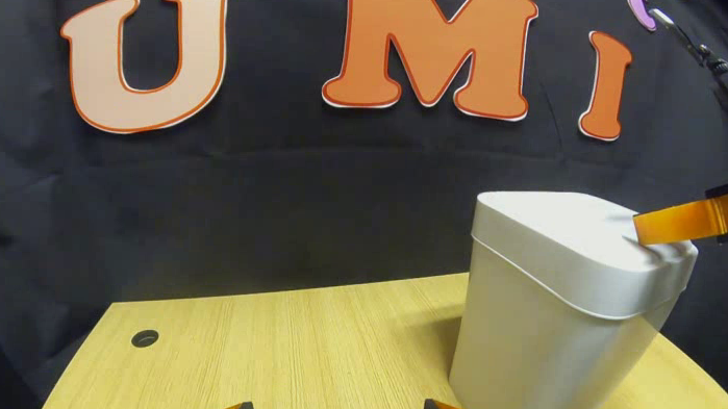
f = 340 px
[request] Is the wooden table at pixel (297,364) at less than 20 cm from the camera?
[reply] nope
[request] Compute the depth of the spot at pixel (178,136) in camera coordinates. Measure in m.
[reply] Looks like 0.420 m.
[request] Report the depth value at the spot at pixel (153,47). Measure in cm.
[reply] Maybe 35.5 cm.
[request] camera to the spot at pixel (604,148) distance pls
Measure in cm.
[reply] I'd say 62.6 cm.
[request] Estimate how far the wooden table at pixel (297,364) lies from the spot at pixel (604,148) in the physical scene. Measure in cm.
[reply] The distance is about 81.2 cm.
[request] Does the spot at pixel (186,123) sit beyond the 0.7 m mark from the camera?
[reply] nope
